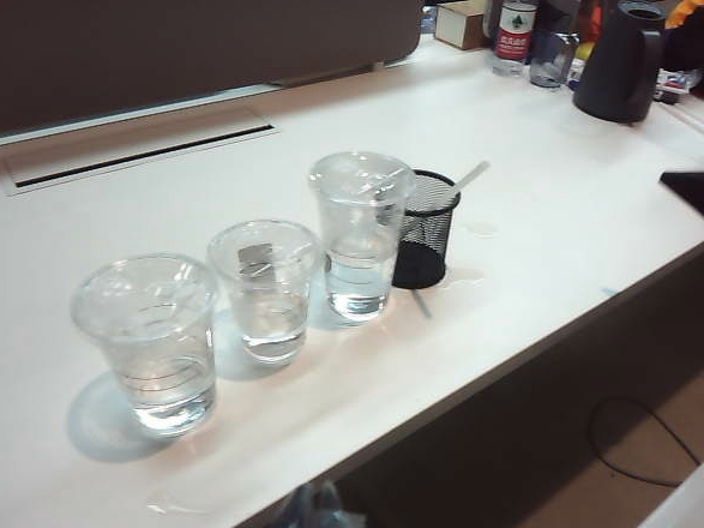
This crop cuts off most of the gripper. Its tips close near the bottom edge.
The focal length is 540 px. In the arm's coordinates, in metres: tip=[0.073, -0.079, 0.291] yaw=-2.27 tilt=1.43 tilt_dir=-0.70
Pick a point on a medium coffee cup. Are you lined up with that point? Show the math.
Medium coffee cup: at (155, 343)
Spot straight below the gripper: below the image
Gap right in the image ≈ -0.130 m
Gap up in the image ≈ 0.209 m
Image right, in the arm's axes = (cos(yaw), sin(yaw)) = (cos(-2.27), sin(-2.27)) = (-0.644, -0.765)
Image up, in the arm's axes = (-sin(yaw), cos(yaw)) = (0.765, -0.644)
Move = gap right * image right + gap up * image up = -0.130 * (-0.644, -0.765) + 0.209 * (0.765, -0.644) = (0.244, -0.035) m
New position = tip + move = (0.073, -0.079) + (0.244, -0.035) = (0.317, -0.114) m
Length of the move = sqrt(0.244^2 + (-0.035)^2) = 0.246 m
Lined up (within 0.02 m)? 0.246 >= 0.02, so no
